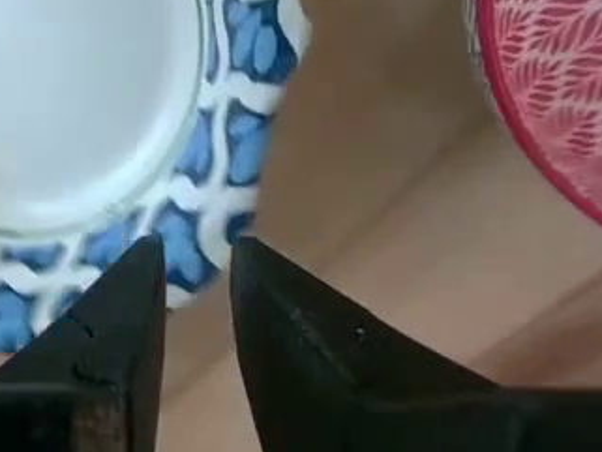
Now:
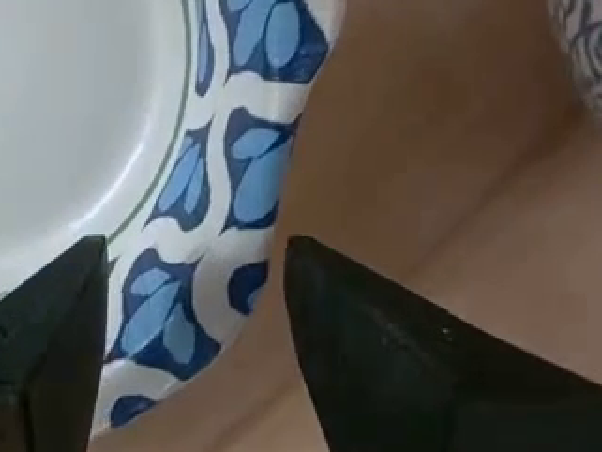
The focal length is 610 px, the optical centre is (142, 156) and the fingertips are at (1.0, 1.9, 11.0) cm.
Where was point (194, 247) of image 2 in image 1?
[202, 199]
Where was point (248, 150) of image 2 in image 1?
[240, 130]
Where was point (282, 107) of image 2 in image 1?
[263, 103]
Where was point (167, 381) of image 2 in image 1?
[182, 295]
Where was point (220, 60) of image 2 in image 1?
[223, 59]
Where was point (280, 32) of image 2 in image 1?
[263, 47]
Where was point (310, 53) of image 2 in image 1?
[284, 63]
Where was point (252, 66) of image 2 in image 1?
[244, 69]
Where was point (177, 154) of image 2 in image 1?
[191, 126]
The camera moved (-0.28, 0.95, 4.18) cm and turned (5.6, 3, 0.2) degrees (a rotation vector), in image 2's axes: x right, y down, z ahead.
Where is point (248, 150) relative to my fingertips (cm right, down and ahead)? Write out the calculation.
Match in image 1: (240, 130)
Lens distortion: small
Corrected for the turn = (240, 130) rotated by (-5.6, -3, -0.2) degrees = (208, 189)
Shift in x = 208 - 248 = -40 px
Pixels from centre = 208 - 142 = 66 px
Depth = (focal length × move right - pixels from centre × move ahead) / shift = (610 × (-0.28) - 66 × 4.18) / (-40) = (-170.8 - 275.88) / (-40) = -446.68 / (-40) = 11.2 cm
Right of the camera = (x - centre x) × depth / focal length = (248 - 142) × 11.2 / 610 = 1.9 cm
Down from the camera = (y - centre y) × depth / focal length = (150 - 156) × 11.2 / 610 = -0.1 cm
Offset = (right, down, depth) - fingertips = (1.9, -0.1, 11.2) - (1.0, 1.9, 11.0) = (0.9, -2.0, 0.2) cm
Between the fingers? maybe
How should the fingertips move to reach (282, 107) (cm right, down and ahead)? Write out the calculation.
Match in image 1: (263, 103)
Lens distortion: small
Corrected for the turn = (263, 103) rotated by (-5.6, -3, -0.2) degrees = (230, 163)
Shift in y = 163 - 107 = 56 px
Pixels from centre = 163 - 156 = 7 px
Depth = (focal length × move down - pixels from centre × move ahead) / shift = (610 × 0.95 - 7 × 4.18) / 56 = (579.5 - 29.26) / 56 = 550.24 / 56 = 9.8 cm
Right of the camera = (x - centre x) × depth / focal length = (282 - 142) × 9.8 / 610 = 2.2 cm
Down from the camera = (y - centre y) × depth / focal length = (107 - 156) × 9.8 / 610 = -0.8 cm
Offset = (right, down, depth) - fingertips = (2.2, -0.8, 9.8) - (1.0, 1.9, 11.0) = (1.2, -2.7, -1.2) cm
Between the fingers? no
